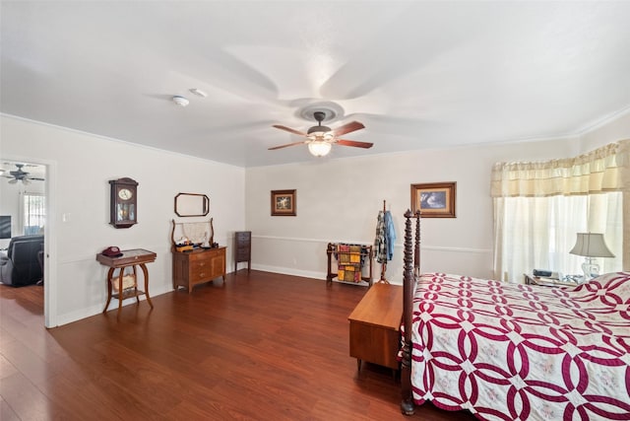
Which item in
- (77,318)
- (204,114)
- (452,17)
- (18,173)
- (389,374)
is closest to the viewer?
(452,17)

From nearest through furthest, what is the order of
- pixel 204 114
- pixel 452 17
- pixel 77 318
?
pixel 452 17 → pixel 204 114 → pixel 77 318

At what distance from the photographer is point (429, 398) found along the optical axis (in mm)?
1738

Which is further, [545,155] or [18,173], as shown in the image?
[18,173]

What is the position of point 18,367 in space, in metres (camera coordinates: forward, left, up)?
(2.25, 2.77, -1.46)

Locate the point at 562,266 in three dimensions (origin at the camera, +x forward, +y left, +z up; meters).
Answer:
(3.33, -3.41, -0.77)

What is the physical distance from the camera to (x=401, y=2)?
122cm

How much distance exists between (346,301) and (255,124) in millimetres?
3011

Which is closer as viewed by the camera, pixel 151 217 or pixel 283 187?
pixel 151 217

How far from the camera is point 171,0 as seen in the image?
3.95 ft

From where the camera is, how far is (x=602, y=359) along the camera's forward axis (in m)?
1.43

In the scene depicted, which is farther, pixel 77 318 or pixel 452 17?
pixel 77 318

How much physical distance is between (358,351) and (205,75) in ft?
8.67

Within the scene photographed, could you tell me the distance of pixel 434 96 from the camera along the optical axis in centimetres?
223

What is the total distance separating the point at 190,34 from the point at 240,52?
30cm

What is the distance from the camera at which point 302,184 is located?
5422 mm

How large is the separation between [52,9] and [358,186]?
4263mm

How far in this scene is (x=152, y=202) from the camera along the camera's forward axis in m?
4.15

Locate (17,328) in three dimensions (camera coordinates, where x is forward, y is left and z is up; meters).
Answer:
(2.95, 3.63, -1.44)

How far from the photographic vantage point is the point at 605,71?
6.03 feet

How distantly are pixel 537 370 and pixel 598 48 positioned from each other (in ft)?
6.89

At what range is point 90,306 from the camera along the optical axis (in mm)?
3373

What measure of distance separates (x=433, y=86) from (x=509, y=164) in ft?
8.35
